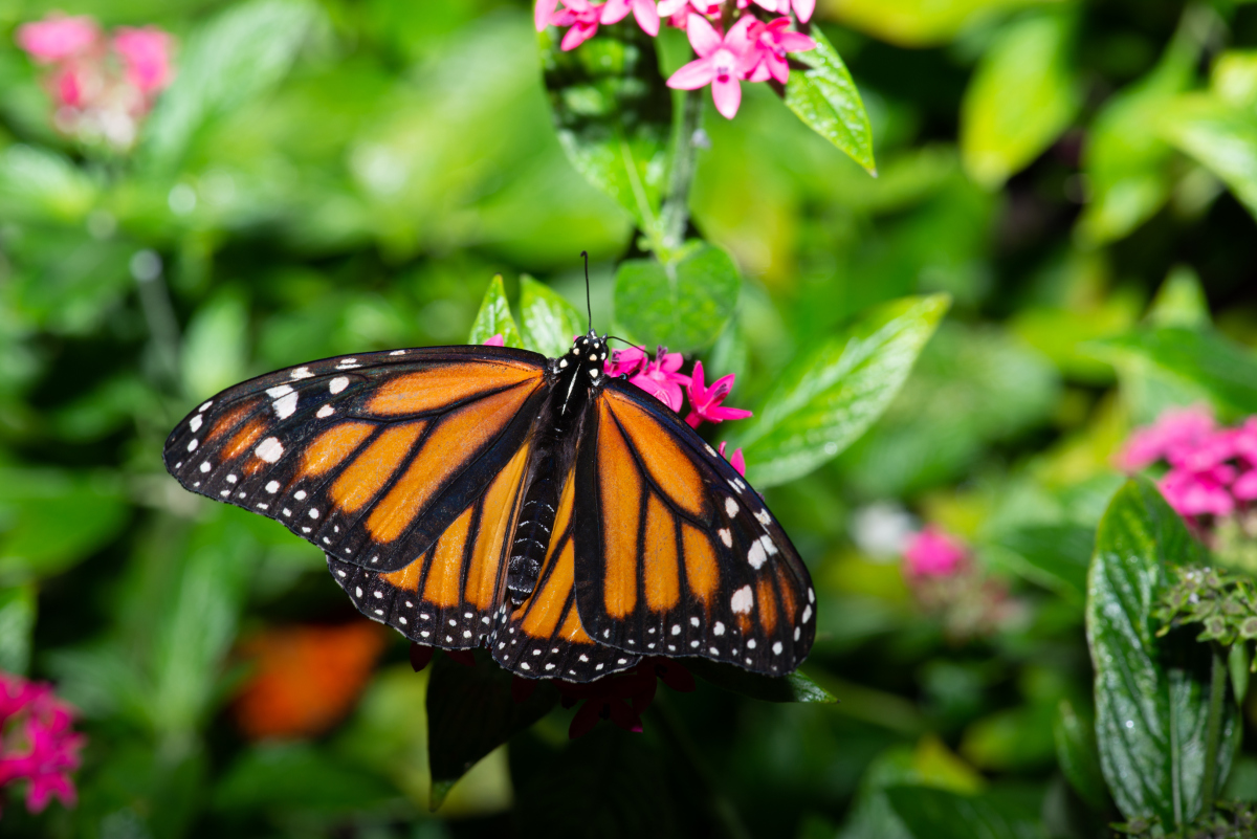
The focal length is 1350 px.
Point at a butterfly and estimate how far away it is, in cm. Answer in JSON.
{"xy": [510, 505], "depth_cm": 19.6}
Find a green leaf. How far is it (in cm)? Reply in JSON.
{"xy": [1148, 666], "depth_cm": 20.1}
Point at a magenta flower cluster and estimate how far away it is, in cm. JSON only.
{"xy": [670, 387], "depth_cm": 19.2}
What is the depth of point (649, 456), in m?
0.188
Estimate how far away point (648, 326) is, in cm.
19.8
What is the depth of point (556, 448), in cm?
19.5
